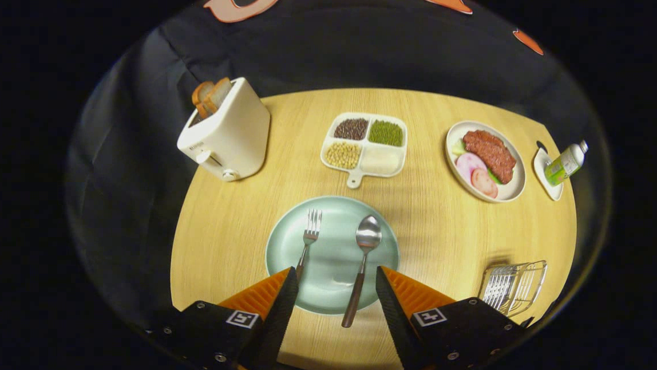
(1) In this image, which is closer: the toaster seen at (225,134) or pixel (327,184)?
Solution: The toaster seen at (225,134) is the nearer one.
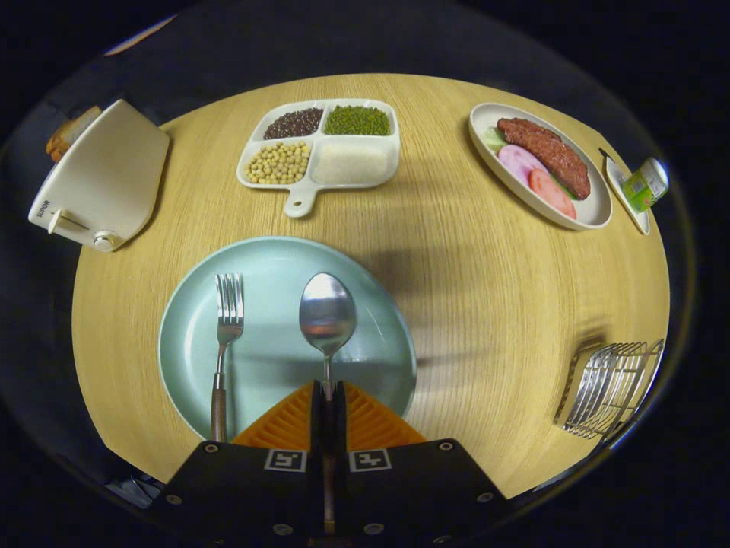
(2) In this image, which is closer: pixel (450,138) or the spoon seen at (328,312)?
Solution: The spoon seen at (328,312) is the nearer one.
